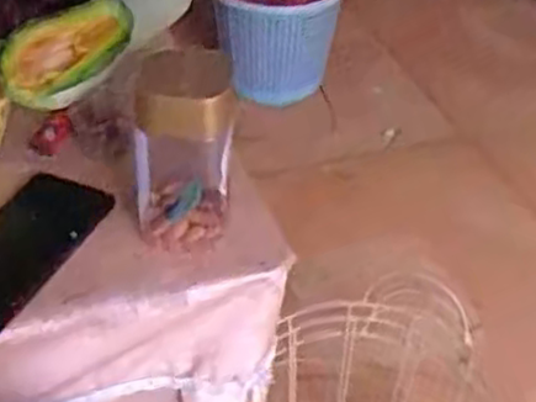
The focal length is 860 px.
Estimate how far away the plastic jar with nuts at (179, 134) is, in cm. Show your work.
Edge pixels: (186, 45), (184, 248)
Real size: about 14.5 cm
Size in the image = sqrt((186 - 184)^2 + (248 - 45)^2) = 203 px
Depth = focal length * real size / size in the image = 860 * 14.5 / 203 = 61.4 cm
